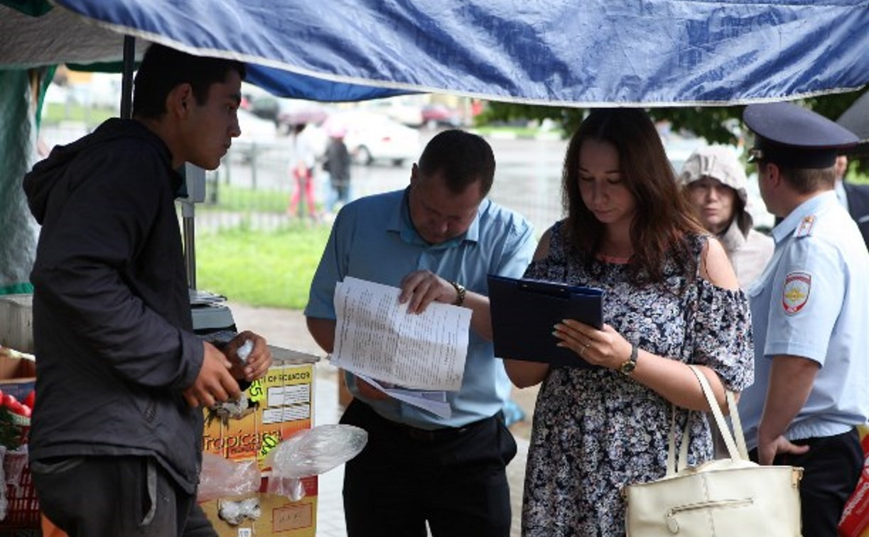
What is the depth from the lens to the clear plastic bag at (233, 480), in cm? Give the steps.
Edges: (199, 477), (261, 477)
True span across the line of sight ≈ 19.2 cm
Span in pixels = 261 − 199 = 62 px
Focal length ≈ 1270 px
Depth = focal length × true span / span in pixels = 1270 × 19.2 / 62 = 393.3 cm
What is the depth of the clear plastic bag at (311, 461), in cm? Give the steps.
Edges: (269, 492), (355, 426)
True span across the line of sight ≈ 34.5 cm
Span in pixels = √((355 − 269)² + (492 − 426)²) = 108 px
Depth = focal length × true span / span in pixels = 1270 × 34.5 / 108 = 405.7 cm
